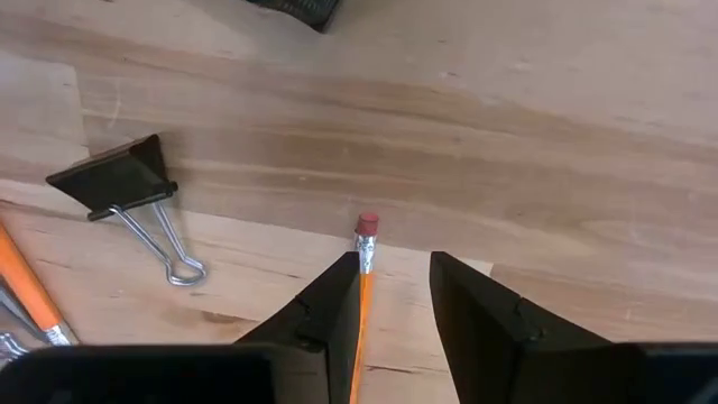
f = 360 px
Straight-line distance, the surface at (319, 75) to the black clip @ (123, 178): 69 millimetres.
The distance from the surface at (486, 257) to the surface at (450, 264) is 34 millimetres.
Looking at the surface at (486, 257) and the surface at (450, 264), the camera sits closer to the surface at (450, 264).
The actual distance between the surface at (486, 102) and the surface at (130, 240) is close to 134 millimetres.
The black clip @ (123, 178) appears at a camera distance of 113 millimetres.
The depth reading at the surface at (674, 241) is 115 millimetres.
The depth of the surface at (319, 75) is 106 millimetres.
